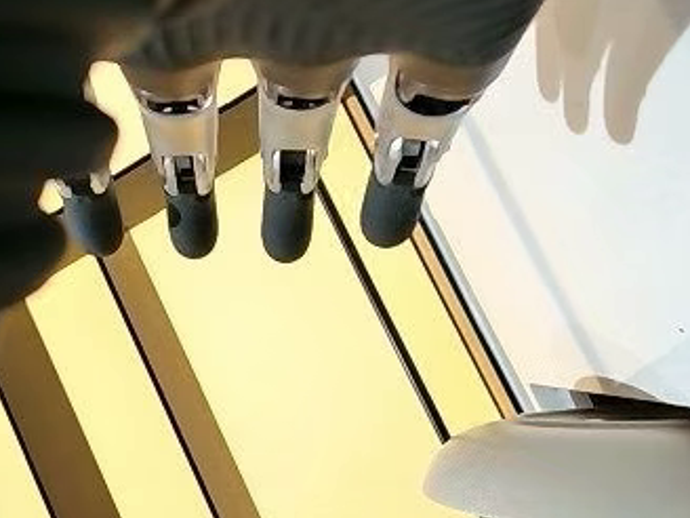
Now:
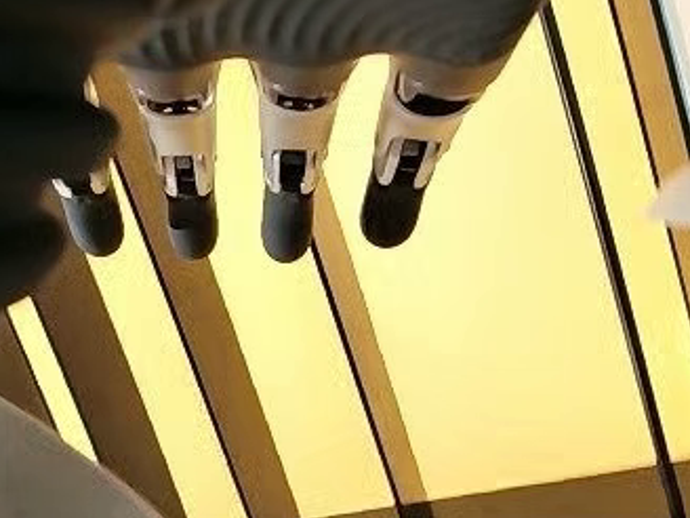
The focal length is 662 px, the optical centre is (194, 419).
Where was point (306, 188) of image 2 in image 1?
on the gripper
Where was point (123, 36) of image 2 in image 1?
on the gripper
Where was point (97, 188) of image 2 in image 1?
on the gripper
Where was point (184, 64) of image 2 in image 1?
on the gripper
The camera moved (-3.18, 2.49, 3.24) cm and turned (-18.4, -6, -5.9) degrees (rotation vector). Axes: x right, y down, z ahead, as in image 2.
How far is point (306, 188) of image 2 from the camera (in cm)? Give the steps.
Match in image 1: it moves with the camera, so can't triangulate
Estimated depth ≈ 16.4 cm
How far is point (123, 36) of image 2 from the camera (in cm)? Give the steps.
Match in image 1: it moves with the camera, so can't triangulate
Estimated depth ≈ 5.9 cm
